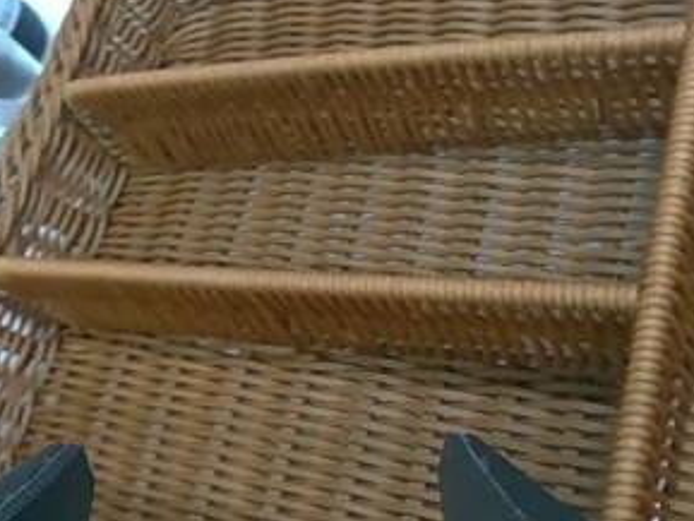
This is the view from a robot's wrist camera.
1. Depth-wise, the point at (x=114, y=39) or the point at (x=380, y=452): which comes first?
the point at (x=380, y=452)
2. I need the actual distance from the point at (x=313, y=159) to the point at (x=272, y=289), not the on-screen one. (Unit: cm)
10.2 cm
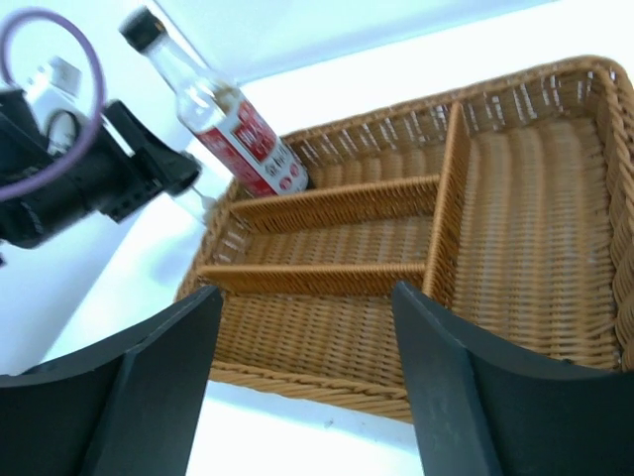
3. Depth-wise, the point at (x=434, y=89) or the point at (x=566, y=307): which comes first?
the point at (x=566, y=307)
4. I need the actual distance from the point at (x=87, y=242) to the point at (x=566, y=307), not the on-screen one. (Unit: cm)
75.5 cm
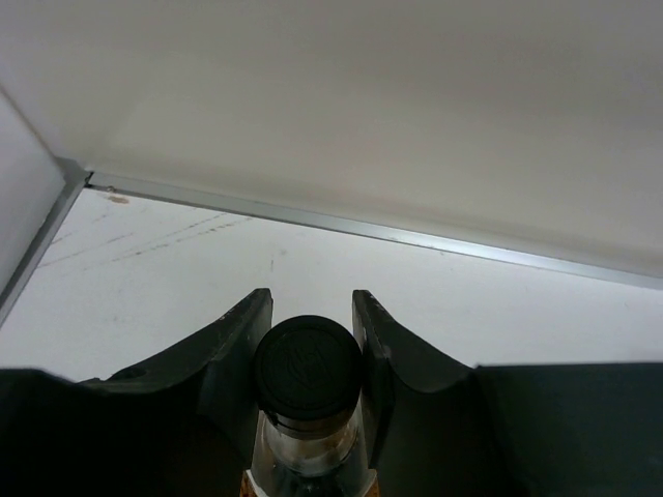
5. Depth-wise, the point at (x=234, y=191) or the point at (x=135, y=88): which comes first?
the point at (x=135, y=88)
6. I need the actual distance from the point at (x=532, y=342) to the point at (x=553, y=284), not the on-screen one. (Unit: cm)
9.5 cm
